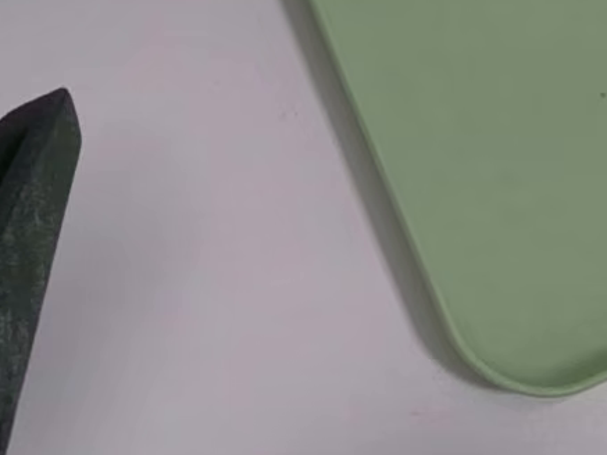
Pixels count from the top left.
Operator: The green tray seen at 481,10 is how far from the camera?
[A] 31.3 cm
[B] 47.2 cm
[C] 107.4 cm
[D] 71.2 cm
Robot: A
Operator: how far away is the point at 302,187 from the point at 59,6
[A] 10.4 cm
[B] 40.2 cm
[C] 5.3 cm
[D] 20.4 cm
Robot: A
Operator: How far into the scene is the point at 424,257, counting from the camera?
[A] 58.5 cm
[B] 117.9 cm
[C] 237.7 cm
[D] 29.0 cm
Robot: D
Operator: Tell me how far into the scene the point at 320,280 sits, measured from the camera.
[A] 61.1 cm
[B] 29.4 cm
[C] 14.1 cm
Robot: B
Operator: What depth does the camera see the point at 59,6 at?
[A] 30.4 cm
[B] 16.0 cm
Robot: A
